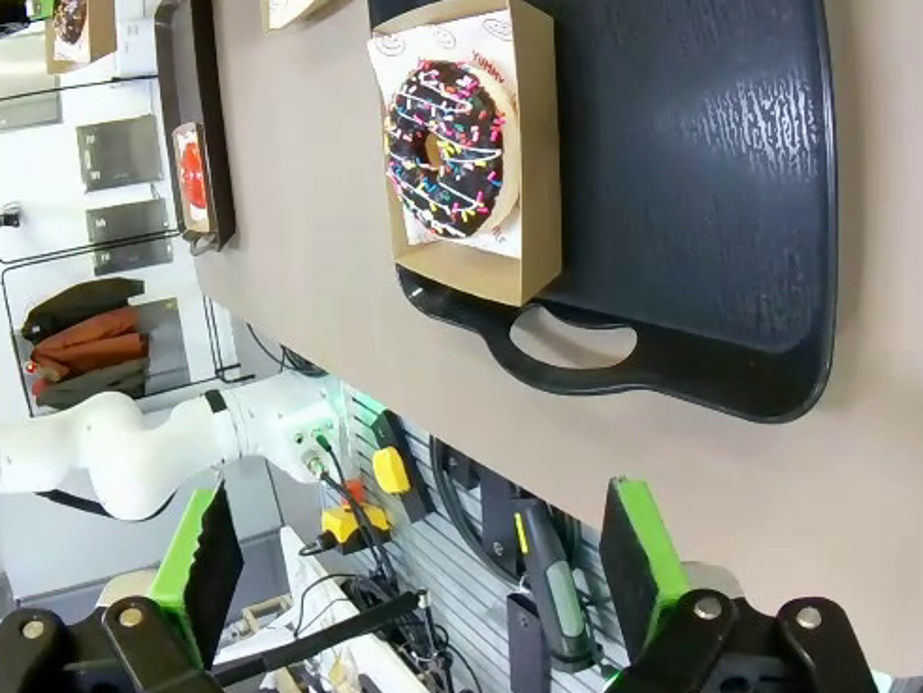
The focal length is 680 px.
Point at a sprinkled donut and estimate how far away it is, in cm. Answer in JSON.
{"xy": [449, 123], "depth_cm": 32.6}
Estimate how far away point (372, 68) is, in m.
0.47
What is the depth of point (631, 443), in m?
0.32
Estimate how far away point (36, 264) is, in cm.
371.2
